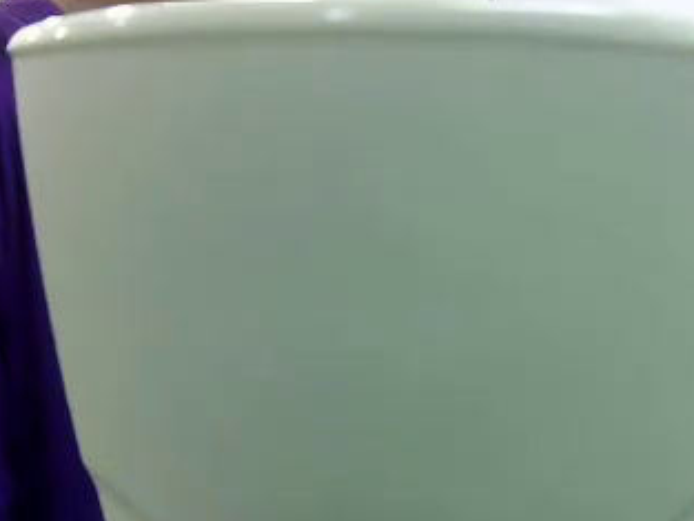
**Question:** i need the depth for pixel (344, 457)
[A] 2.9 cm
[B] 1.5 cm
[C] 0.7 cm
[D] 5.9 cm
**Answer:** D

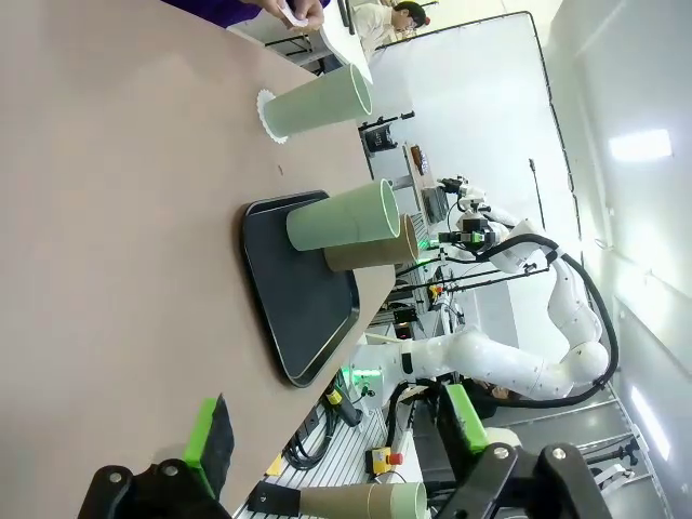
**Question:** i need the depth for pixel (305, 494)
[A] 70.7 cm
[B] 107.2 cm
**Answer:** A

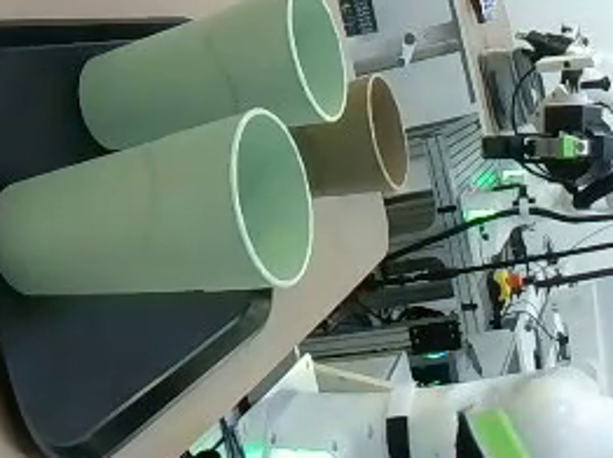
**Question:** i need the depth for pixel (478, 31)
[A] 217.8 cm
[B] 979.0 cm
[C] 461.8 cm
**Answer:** A

